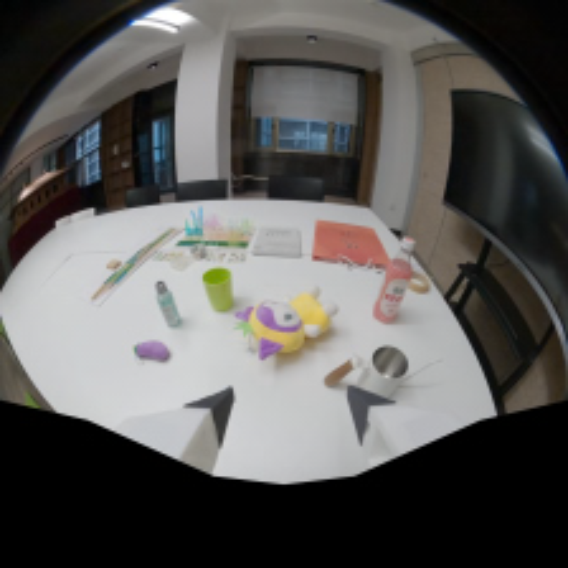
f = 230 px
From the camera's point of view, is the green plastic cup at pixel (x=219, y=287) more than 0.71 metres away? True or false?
false
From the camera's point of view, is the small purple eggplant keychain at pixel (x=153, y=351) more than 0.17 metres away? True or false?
true
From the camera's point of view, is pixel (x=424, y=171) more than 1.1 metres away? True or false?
true
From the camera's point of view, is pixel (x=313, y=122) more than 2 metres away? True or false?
true
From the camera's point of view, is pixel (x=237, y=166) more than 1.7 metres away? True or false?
true
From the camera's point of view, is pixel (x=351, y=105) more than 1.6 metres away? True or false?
true
